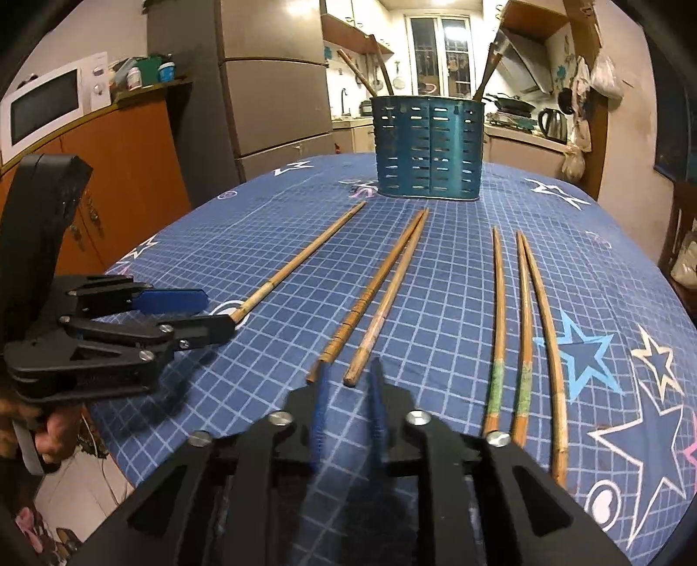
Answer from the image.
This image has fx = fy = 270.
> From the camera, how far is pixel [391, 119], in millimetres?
275 millimetres
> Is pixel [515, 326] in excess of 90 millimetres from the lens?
yes
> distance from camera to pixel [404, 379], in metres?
0.128 metres
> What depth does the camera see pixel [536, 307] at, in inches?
6.1 inches
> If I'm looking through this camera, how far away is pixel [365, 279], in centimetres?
19.8 centimetres
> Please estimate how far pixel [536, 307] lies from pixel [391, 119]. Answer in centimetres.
26.7 centimetres
